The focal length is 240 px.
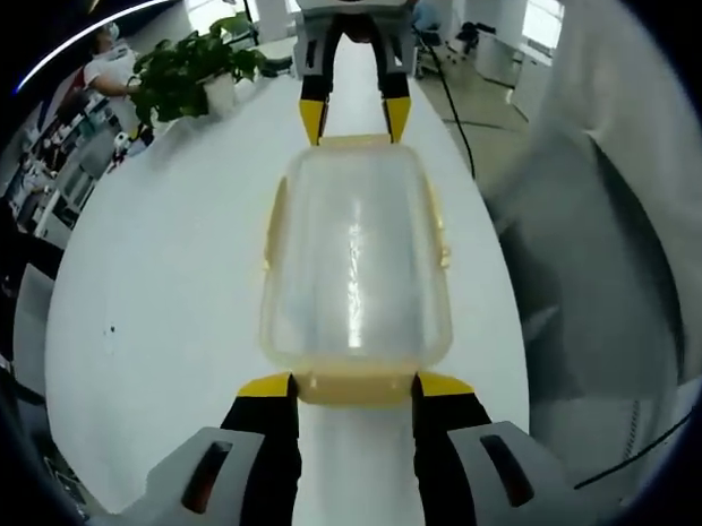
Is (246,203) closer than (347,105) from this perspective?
Yes

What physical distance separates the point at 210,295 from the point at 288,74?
28.44 inches

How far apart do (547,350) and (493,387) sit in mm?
97

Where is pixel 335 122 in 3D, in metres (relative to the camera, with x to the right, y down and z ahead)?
(-0.030, -0.265, 0.400)

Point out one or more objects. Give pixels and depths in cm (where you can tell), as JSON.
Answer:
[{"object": "white table", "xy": [167, 250], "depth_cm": 29.9}, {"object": "clear plastic container", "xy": [354, 263]}, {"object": "potted plant", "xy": [189, 75]}]

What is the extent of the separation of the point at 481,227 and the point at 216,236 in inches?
14.13

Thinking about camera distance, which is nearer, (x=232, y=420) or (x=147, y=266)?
(x=232, y=420)

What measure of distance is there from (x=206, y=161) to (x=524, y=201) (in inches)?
21.81

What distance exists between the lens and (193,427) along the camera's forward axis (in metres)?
0.186

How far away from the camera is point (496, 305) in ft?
0.761

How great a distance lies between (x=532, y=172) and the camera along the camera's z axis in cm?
22.5

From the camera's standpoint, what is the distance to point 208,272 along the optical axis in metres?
0.275

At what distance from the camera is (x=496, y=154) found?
58.19 inches

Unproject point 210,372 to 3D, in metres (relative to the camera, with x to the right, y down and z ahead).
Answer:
(-0.160, 0.125, 0.218)

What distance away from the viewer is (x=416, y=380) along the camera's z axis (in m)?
0.102

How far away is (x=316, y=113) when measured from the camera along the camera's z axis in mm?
175

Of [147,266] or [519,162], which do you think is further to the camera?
[147,266]

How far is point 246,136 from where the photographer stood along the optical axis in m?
0.412
